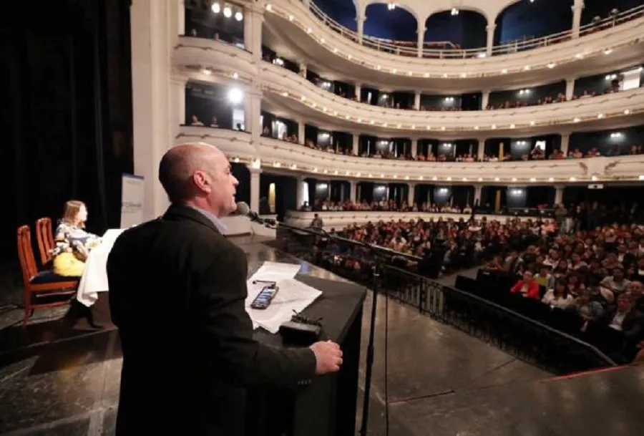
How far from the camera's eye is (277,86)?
12000 mm

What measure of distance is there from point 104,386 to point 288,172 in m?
12.8

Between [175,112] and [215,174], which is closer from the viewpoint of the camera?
[215,174]

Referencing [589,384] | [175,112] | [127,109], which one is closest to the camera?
[589,384]

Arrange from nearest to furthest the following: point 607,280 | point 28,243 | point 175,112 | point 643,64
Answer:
point 28,243 < point 607,280 < point 175,112 < point 643,64

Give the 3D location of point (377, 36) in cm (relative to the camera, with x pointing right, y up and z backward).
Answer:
(386, 1259, -2194)

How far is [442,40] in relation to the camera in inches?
864

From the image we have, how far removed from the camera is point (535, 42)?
19656 mm

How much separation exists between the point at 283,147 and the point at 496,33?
18.5 meters

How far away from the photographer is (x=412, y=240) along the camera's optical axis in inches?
441

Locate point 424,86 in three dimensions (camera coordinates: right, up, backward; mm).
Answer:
(6453, 8274, -19828)

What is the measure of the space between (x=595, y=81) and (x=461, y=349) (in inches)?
777

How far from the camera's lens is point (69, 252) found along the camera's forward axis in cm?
358

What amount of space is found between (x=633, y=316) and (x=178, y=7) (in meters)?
12.0

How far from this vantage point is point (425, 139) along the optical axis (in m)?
20.5

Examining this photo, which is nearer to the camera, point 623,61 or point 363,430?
point 363,430

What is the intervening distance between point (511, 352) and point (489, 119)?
16.8 m

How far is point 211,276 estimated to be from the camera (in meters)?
0.84

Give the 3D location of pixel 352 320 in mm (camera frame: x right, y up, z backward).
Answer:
(130, -438, -1351)

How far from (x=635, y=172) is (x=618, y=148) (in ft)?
8.55

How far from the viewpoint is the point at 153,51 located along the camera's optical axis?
8078mm

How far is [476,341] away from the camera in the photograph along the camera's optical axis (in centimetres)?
371

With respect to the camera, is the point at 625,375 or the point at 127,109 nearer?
the point at 625,375
